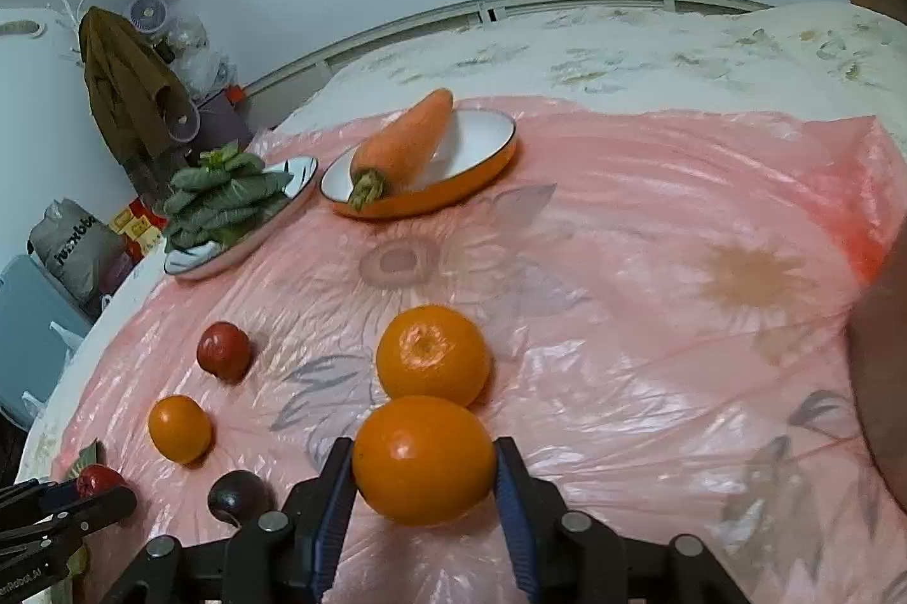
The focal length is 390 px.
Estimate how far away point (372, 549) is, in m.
0.127
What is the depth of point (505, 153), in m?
0.252
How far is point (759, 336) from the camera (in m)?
0.122
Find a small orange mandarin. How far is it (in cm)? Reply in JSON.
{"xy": [433, 350], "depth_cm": 14.4}
